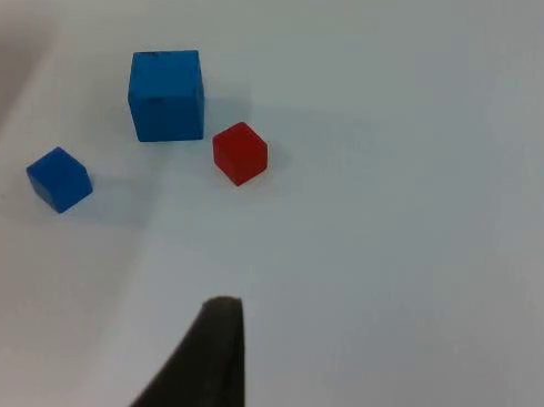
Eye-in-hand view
**Question:** Is the breadth of the small blue cube smaller than 0.6 in? (Y/N)
**Answer:** N

**Question:** Find the distance between the small blue cube and the camera.
**Answer:** around 18.2 in

